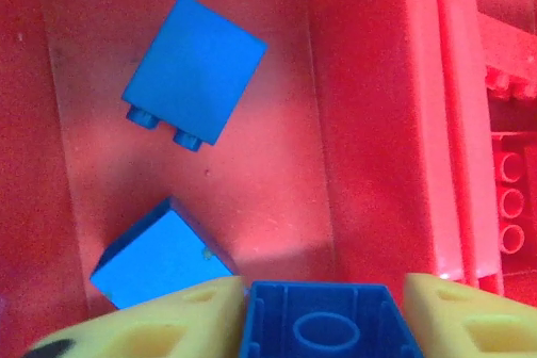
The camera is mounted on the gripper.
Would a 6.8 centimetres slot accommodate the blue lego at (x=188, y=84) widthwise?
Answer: Yep.
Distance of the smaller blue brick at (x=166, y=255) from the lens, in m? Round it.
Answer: Around 0.13 metres.
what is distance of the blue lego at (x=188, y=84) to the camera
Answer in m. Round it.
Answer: Around 0.13 metres.
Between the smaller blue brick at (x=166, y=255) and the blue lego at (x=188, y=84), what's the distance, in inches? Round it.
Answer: Around 2 inches.
